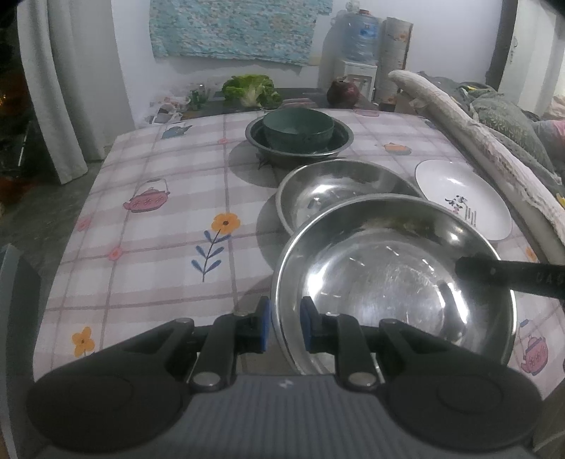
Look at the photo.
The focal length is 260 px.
pixel (178, 340) distance from viewpoint:
77 mm
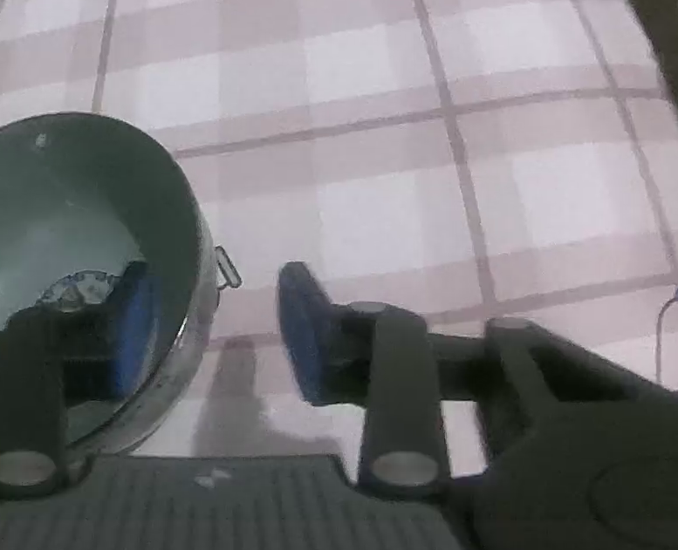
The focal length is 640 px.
pixel (430, 30) distance from viewpoint:
267 mm
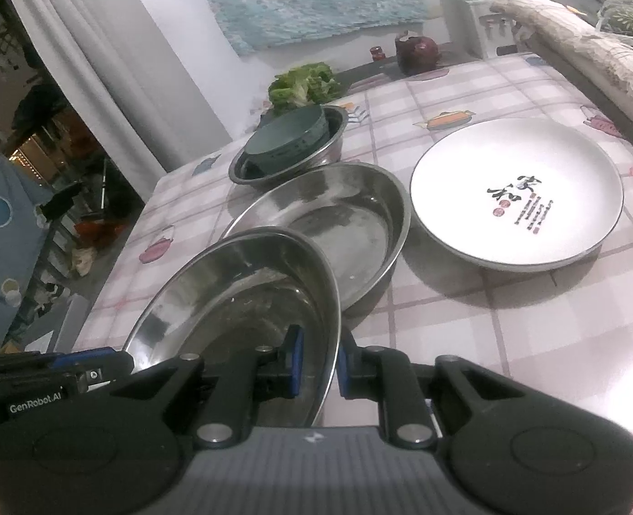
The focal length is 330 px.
pixel (135, 6) distance from viewpoint:
1207 mm
